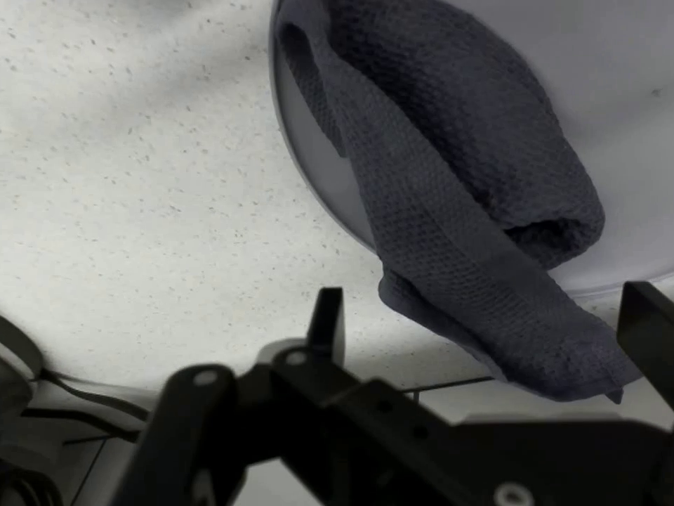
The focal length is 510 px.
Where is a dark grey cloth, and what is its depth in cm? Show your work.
Location: (423, 92)
Edge pixels: (371, 228), (571, 148)
Apparent size = sqrt((571 - 371)^2 + (228 - 148)^2) = 215 px
Real size ≈ 9.1 cm
Depth = focal length * real size / apparent size = 510 * 9.1 / 215 = 21.6 cm
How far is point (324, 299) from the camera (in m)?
0.147
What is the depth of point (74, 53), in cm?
25.6
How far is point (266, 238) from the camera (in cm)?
33.5
